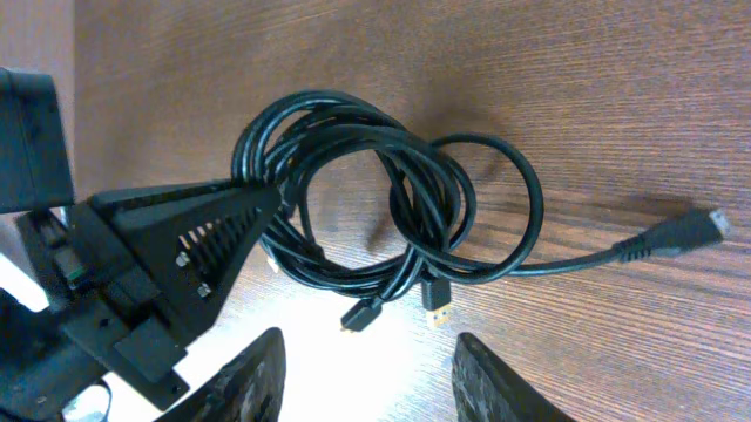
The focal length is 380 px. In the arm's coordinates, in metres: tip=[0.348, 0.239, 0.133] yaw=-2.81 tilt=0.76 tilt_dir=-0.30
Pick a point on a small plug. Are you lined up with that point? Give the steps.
Small plug: pixel (364, 312)
Spot straight below the gripper: (515, 280)
Offset right in the image ~ -0.077 m
Offset up in the image ~ -0.024 m
Image right, in the arm's axes = (cos(yaw), sin(yaw)) = (cos(-2.81), sin(-2.81)) = (-0.946, -0.326)
Image up, in the arm's axes = (-sin(yaw), cos(yaw)) = (0.326, -0.946)
Move = offset right * image right + offset up * image up = -0.077 * (-0.946, -0.326) + (-0.024) * (0.326, -0.946) = (0.065, 0.048) m
Goal = tip + move = (0.348, 0.239) + (0.065, 0.048) = (0.413, 0.287) m
Distance to move = sqrt(0.065**2 + 0.048**2) = 0.081 m
Lined up (within 0.02 m)? 0.081 >= 0.02, so no
